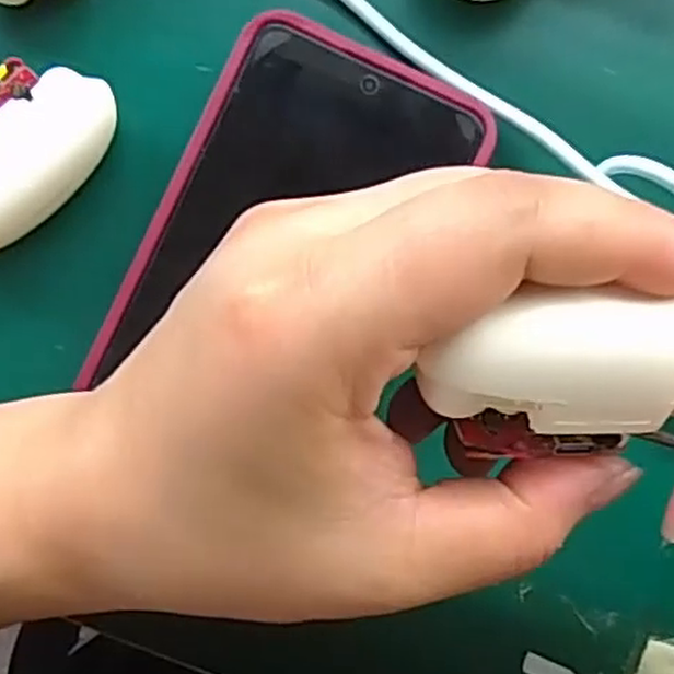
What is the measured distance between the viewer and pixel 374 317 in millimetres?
123

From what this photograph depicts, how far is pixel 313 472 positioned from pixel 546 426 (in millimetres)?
42

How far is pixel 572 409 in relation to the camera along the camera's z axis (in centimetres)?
14.0

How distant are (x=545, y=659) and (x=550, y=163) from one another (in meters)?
0.149

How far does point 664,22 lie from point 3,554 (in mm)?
234

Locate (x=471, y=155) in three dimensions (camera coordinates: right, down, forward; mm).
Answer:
(39, -52, 236)

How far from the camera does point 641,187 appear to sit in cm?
23.2

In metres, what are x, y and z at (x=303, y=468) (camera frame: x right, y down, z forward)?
(-0.006, 0.022, 0.134)

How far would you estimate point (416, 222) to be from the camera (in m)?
0.123

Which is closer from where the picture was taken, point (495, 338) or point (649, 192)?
point (495, 338)

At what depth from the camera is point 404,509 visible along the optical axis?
146 millimetres

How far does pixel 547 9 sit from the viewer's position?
251mm

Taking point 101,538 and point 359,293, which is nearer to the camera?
point 359,293

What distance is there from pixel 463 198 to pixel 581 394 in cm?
4.1

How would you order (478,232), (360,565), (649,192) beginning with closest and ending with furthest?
(478,232) → (360,565) → (649,192)

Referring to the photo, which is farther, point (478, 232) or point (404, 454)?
point (404, 454)

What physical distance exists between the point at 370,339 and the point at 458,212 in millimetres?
23

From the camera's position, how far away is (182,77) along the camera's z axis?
0.817ft

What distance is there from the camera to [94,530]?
155 millimetres

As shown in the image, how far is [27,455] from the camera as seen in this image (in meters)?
0.164

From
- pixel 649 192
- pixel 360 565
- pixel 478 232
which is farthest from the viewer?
pixel 649 192

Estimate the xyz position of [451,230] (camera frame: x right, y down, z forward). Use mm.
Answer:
(17, -16, 122)
